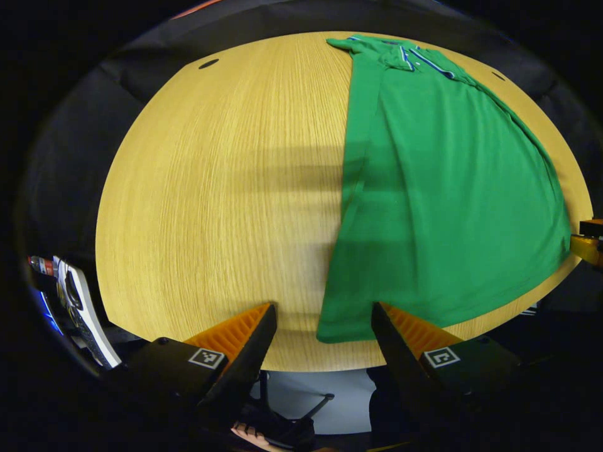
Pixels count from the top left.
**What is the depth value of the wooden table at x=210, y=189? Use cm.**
18.0 centimeters

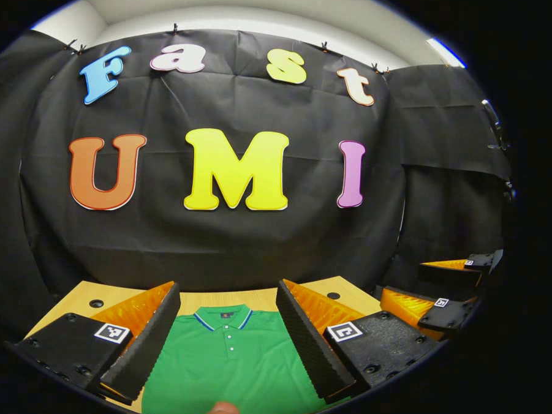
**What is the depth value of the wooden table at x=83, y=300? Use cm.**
31.9 centimeters

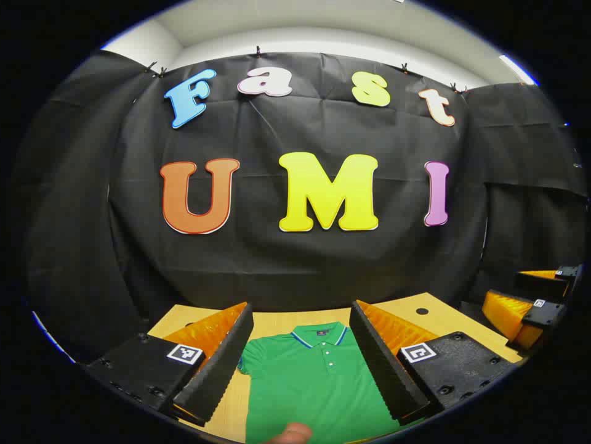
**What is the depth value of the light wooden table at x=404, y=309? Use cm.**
59.2 centimeters

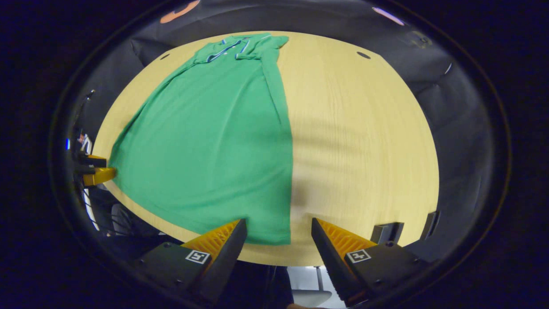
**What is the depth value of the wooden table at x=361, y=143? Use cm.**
17.7 centimeters

